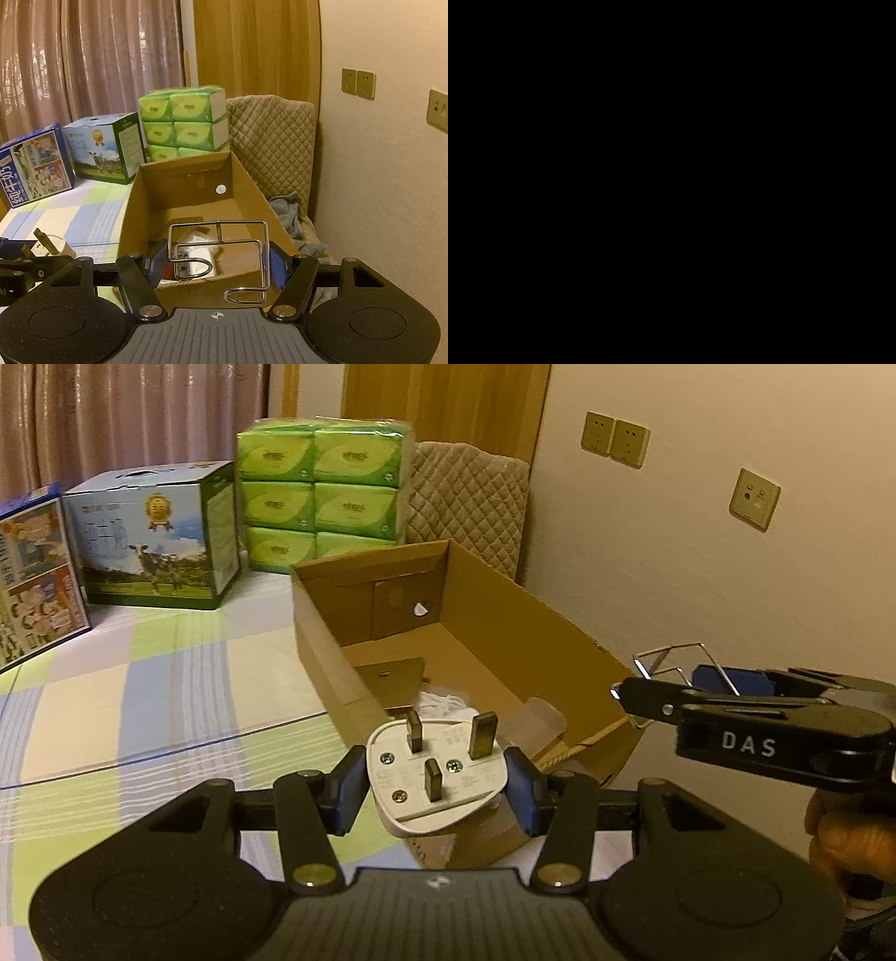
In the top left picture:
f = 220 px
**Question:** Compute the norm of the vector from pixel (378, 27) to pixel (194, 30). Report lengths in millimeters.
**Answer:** 605 millimeters

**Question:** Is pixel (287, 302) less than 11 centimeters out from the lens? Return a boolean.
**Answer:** true

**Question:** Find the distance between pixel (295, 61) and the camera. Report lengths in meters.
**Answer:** 0.769 meters

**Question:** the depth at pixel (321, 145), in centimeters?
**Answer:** 92.6 centimeters

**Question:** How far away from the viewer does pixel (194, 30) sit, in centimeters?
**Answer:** 65.5 centimeters

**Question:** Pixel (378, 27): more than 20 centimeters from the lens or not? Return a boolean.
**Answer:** true

